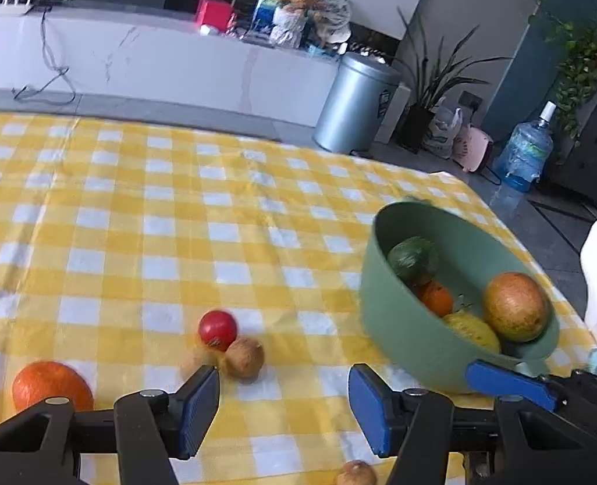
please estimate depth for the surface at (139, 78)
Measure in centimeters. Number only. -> 153.9
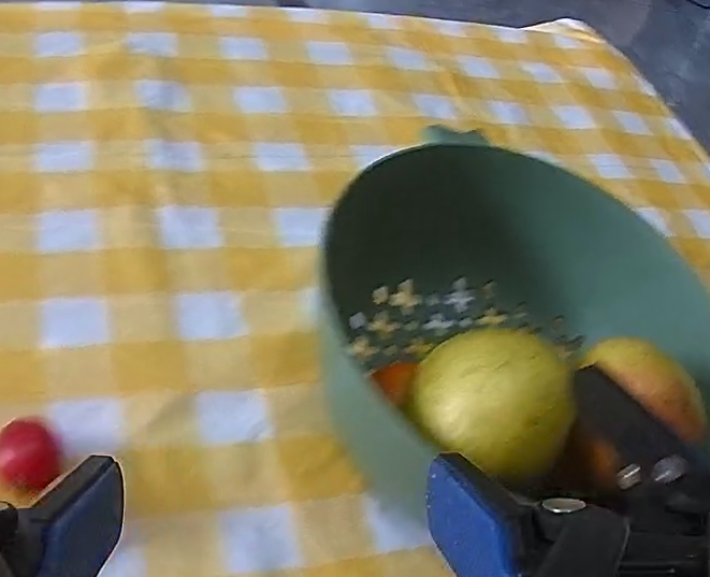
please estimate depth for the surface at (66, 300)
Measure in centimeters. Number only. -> 35.1
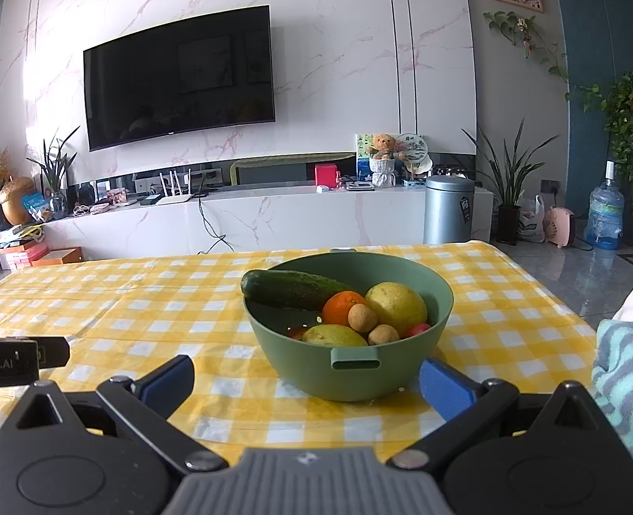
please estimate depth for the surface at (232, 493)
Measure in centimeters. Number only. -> 4.5
